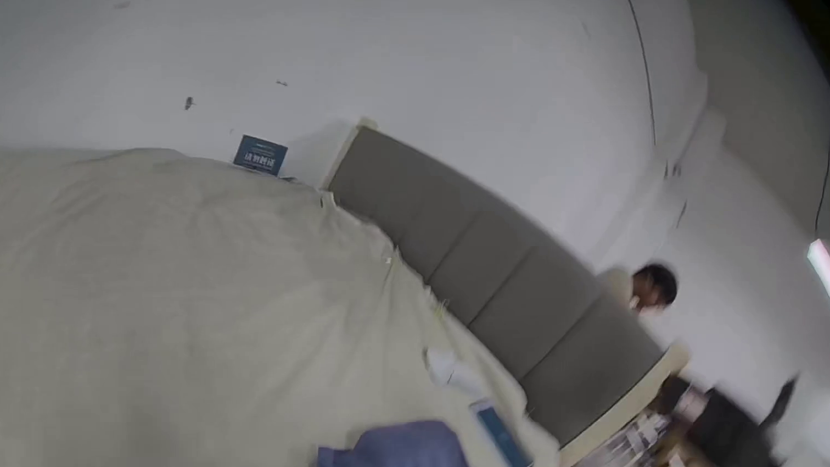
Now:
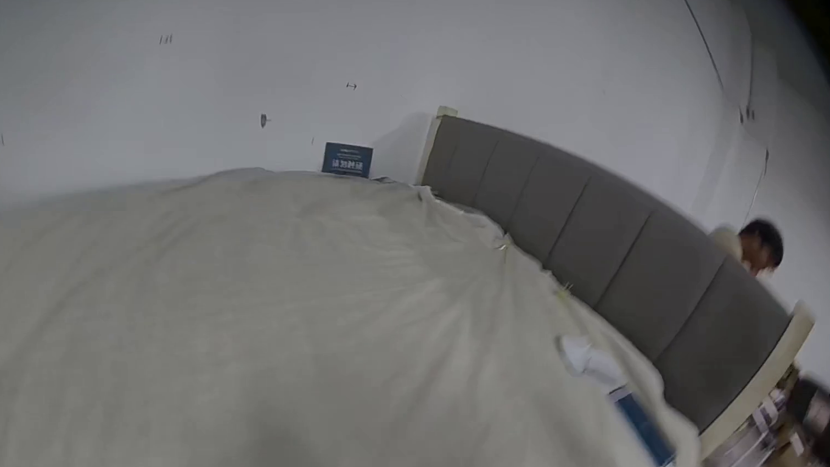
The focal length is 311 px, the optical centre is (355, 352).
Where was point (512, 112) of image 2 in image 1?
[433, 136]
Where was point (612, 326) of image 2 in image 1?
[484, 343]
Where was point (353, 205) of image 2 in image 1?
[254, 202]
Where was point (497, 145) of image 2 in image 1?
[406, 165]
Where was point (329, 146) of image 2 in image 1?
[245, 139]
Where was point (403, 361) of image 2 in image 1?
[271, 358]
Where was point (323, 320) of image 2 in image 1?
[200, 311]
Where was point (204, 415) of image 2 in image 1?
[81, 394]
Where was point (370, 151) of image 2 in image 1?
[284, 150]
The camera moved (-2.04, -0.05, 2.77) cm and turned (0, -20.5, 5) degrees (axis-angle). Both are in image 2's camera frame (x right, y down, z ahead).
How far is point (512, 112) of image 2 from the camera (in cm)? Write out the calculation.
Match in image 1: (433, 136)
Lens distortion: too large to triangulate
Depth by eye: about 96.9 cm
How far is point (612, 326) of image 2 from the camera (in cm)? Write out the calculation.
Match in image 1: (484, 343)
Lens distortion: too large to triangulate
Depth by eye: about 46.5 cm
